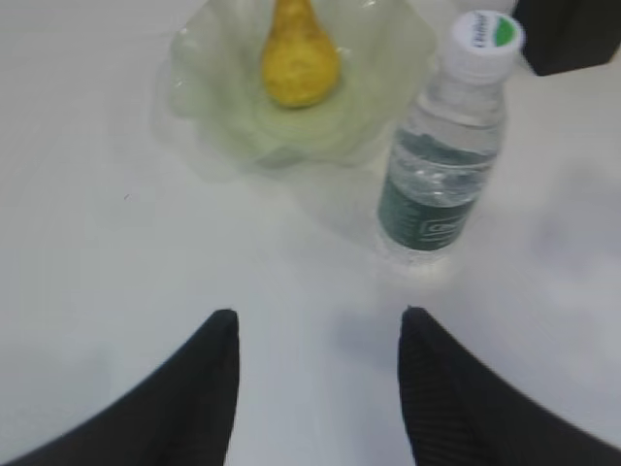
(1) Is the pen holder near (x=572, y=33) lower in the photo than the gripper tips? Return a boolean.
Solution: False.
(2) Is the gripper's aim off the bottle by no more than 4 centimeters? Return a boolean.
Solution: False
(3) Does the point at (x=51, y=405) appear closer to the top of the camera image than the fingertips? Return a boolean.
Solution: False.
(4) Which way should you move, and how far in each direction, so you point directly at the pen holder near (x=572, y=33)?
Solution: Right by 21.3 centimeters, then up by 7.1 centimeters.
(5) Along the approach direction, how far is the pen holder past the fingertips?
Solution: Around 32.8 centimeters.
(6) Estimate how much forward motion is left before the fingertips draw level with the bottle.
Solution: Around 14.2 centimeters.
